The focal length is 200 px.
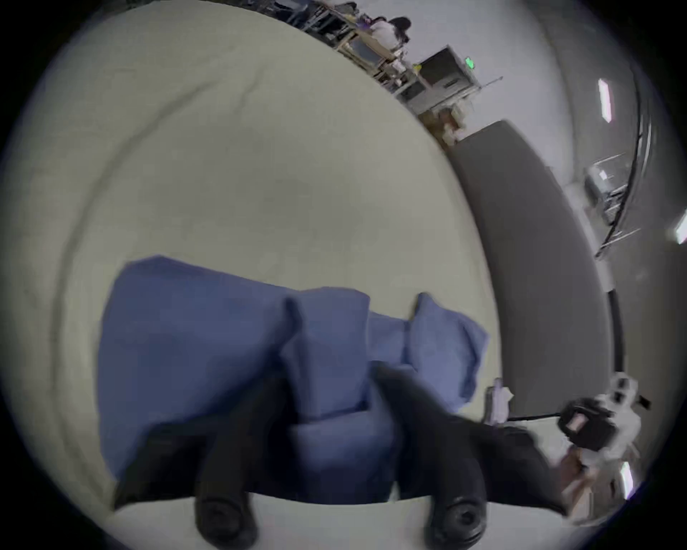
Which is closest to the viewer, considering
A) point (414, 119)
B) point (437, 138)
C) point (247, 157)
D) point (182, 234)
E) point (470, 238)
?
point (182, 234)

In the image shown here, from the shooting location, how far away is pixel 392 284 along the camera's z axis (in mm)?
234

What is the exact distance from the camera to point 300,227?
0.171 meters

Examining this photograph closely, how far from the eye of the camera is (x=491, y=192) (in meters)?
0.752

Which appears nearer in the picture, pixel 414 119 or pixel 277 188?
pixel 277 188

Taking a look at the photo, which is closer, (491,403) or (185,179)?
(185,179)

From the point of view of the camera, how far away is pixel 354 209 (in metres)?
0.228

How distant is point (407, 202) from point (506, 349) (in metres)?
0.694

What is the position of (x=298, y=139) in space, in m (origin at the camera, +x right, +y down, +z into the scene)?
(-0.053, -0.160, 0.201)

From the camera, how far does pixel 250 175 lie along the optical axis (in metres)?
0.150

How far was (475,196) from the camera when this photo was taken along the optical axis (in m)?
0.821

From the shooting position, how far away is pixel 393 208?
0.293 metres

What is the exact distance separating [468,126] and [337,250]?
7.404m

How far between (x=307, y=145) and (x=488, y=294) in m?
0.739

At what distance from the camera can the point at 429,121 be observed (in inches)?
158.51

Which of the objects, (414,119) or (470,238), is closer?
(470,238)

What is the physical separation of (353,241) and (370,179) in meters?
0.128

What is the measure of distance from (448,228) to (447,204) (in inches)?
5.45

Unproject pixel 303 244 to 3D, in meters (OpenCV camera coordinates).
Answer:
(-0.034, -0.027, 0.168)

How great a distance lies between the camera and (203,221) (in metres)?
0.117

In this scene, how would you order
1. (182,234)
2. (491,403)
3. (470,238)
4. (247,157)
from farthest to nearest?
(470,238), (491,403), (247,157), (182,234)

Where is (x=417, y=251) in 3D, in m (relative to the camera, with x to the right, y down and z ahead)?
(0.116, -0.038, 0.304)

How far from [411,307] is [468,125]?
7344 mm
